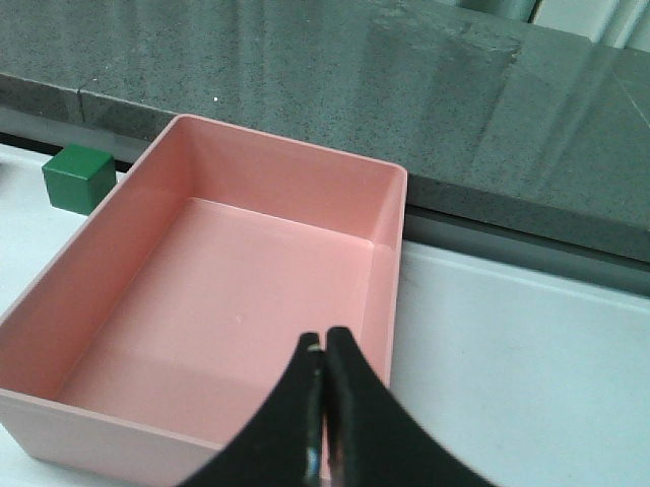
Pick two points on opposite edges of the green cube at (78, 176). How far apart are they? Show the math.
Actual size: about 6.7 cm
Edge pixels: (70, 210), (86, 147)
Apparent size = sqrt((86 - 70)^2 + (210 - 147)^2) = 65 px
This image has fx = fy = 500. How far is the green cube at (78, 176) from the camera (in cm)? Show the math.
Distance from the camera = focal length * actual size / apparent size = 500 * 6.7 / 65 = 51.5 cm
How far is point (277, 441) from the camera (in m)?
0.07
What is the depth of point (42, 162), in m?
0.57
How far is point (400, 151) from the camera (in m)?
0.54
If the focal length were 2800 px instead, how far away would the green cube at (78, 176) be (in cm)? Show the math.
Distance from the camera = focal length * actual size / apparent size = 2800 * 6.7 / 65 = 288.6 cm
